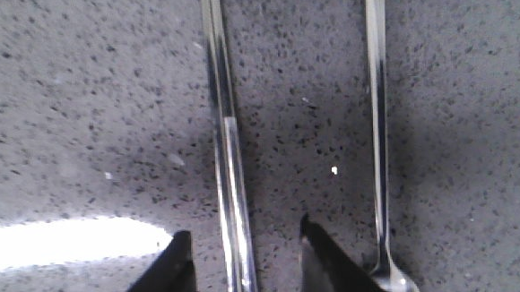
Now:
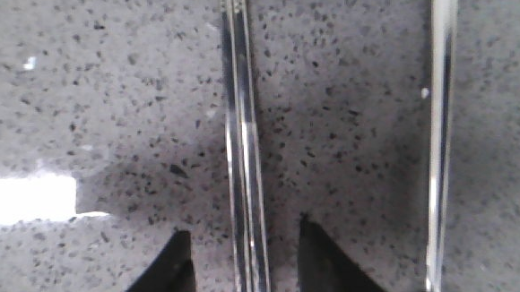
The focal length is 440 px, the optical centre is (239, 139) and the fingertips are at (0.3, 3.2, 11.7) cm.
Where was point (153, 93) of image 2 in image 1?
[154, 98]
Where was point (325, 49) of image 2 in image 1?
[286, 59]
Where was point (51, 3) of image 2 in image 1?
[74, 32]
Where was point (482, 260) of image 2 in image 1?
[426, 223]
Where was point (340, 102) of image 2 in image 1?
[301, 99]
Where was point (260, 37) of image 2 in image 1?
[236, 51]
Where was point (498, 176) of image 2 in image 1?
[432, 153]
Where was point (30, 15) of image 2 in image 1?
[58, 42]
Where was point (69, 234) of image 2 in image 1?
[89, 213]
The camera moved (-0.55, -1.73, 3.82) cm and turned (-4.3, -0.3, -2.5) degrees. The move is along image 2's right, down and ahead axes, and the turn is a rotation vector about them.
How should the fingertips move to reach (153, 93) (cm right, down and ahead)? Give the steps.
Same point in image 1: (154, 98)
Lens distortion: small
Without the rotation = (154, 98) rotated by (4.3, 0.3, 2.5) degrees = (158, 61)
Shift in y = 61 - 93 = -32 px
Pixels from centre = 61 - 139 = -78 px
Depth = (focal length * move down - pixels from centre * move ahead) / shift = (440 * (-1.73) - (-78) * 3.82) / (-32) = (-761.2 - (-297.96)) / (-32) = -463.24 / (-32) = 14.5 cm
Right of the camera = (x - centre x) * depth / focal length = (153 - 239) * 14.5 / 440 = -2.8 cm
Down from the camera = (y - centre y) * depth / focal length = (93 - 139) * 14.5 / 440 = -1.5 cm
From the fingertips = (right, down, depth) - fingertips = (-2.8, -1.5, 14.5) - (0.3, 3.2, 11.7) = (-3.1, -4.7, 2.8) cm
Is that point where the fingertips would close? no
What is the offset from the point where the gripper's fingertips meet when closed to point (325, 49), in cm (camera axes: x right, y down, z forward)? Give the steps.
Same point in image 1: (286, 59)
Lens distortion: small
Without the rotation = (286, 59) rotated by (4.3, 0.3, 2.5) degrees = (293, 27)
Shift in x = 293 - 325 = -32 px
Pixels from centre = 293 - 239 = 54 px
Depth = (focal length * move right - pixels from centre * move ahead) / shift = (440 * (-0.55) - 54 * 3.82) / (-32) = (-242 - 206.28) / (-32) = -448.28 / (-32) = 14.0 cm
Right of the camera = (x - centre x) * depth / focal length = (325 - 239) * 14.0 / 440 = 2.7 cm
Down from the camera = (y - centre y) * depth / focal length = (49 - 139) * 14.0 / 440 = -2.9 cm
From the fingertips = (right, down, depth) - fingertips = (2.7, -2.9, 14.0) - (0.3, 3.2, 11.7) = (2.4, -6.1, 2.3) cm
Is that point where the fingertips would close? no
